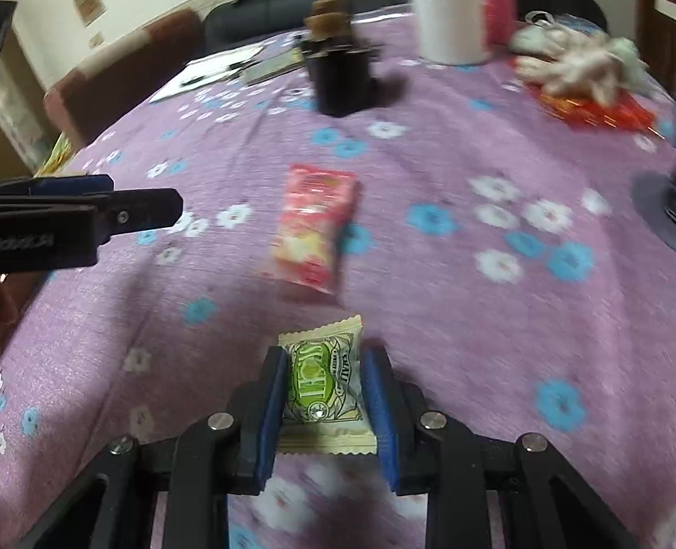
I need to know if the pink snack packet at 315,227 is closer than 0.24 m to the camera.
Yes
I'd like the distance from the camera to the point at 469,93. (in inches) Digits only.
9.2
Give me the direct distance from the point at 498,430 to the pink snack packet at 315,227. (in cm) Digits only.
12.6
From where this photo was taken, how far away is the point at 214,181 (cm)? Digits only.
25.2
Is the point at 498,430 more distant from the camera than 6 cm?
Yes
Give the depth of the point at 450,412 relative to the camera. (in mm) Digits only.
117
